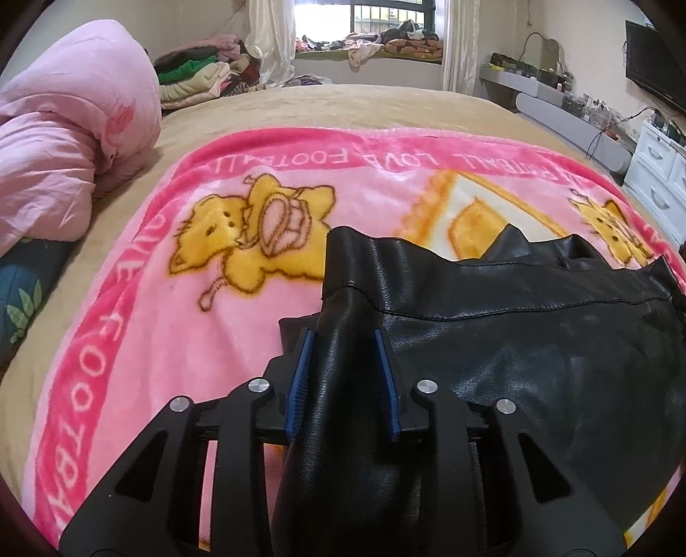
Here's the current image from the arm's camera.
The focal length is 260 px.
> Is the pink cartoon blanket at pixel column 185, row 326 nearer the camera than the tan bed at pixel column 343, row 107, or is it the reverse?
the pink cartoon blanket
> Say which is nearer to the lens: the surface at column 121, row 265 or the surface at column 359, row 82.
the surface at column 121, row 265
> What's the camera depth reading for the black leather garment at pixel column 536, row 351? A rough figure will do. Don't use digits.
eleven centimetres
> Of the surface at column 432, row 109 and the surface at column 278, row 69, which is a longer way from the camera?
the surface at column 278, row 69
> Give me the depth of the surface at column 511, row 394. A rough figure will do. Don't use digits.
ten centimetres
